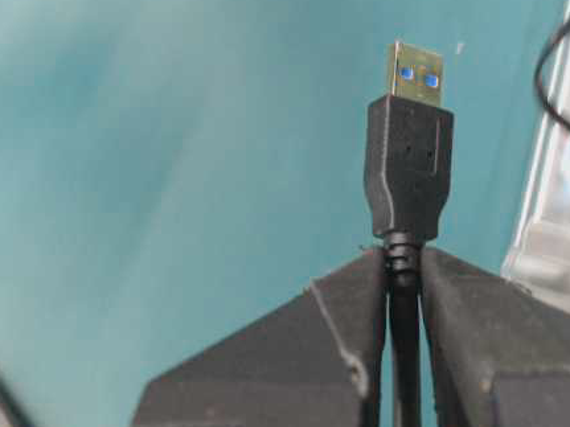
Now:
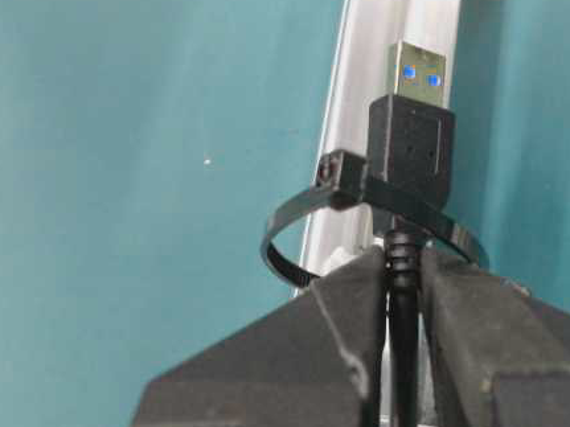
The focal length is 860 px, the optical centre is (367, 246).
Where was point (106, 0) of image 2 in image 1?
out of view
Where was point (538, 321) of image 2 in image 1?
on the gripper
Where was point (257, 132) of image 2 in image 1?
[504, 22]
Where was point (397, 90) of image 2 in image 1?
moved
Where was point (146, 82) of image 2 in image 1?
out of view
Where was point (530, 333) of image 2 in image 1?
on the gripper
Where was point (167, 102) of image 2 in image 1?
out of view
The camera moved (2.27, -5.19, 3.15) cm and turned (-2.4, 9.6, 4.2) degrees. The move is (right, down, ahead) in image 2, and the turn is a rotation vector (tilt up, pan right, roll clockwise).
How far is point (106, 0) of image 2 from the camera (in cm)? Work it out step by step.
Same point in image 1: out of view, so can't triangulate
Depth ≈ 24.5 cm
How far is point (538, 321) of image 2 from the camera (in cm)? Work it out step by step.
Same point in image 1: it moves with the camera, so can't triangulate
Depth ≈ 10.2 cm
